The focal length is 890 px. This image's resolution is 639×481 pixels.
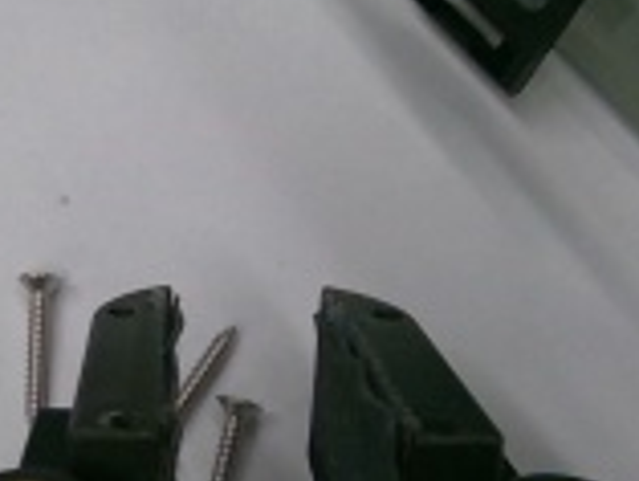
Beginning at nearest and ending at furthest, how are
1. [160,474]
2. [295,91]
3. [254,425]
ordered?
1. [160,474]
2. [254,425]
3. [295,91]

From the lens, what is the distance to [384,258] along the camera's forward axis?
0.463 ft

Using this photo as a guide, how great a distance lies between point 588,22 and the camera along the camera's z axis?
138 millimetres

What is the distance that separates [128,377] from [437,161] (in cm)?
8.3

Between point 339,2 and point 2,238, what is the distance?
2.80 inches

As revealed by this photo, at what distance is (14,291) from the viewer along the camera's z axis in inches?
5.40

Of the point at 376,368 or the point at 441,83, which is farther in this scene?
the point at 441,83

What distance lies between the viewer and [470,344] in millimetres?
136

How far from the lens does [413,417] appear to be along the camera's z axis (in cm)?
7.2

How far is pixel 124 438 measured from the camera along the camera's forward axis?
0.225ft

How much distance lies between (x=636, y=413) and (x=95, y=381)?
0.086 meters

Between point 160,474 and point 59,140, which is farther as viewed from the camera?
point 59,140

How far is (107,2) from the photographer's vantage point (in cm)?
15.9

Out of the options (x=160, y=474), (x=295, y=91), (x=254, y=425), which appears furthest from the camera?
(x=295, y=91)

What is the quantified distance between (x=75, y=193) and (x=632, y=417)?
0.091 meters

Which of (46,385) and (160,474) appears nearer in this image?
(160,474)

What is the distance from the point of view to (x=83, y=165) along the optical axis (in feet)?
0.479

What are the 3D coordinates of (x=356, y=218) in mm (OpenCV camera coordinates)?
(5, -3, 144)

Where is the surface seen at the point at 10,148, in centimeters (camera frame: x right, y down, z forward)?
(-5.3, -1.6, 14.7)

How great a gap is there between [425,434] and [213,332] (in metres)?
0.070

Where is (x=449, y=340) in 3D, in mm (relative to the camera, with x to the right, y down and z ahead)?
(19, 15, 136)

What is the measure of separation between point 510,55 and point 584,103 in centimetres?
1.8

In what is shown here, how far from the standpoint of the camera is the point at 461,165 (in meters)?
0.148
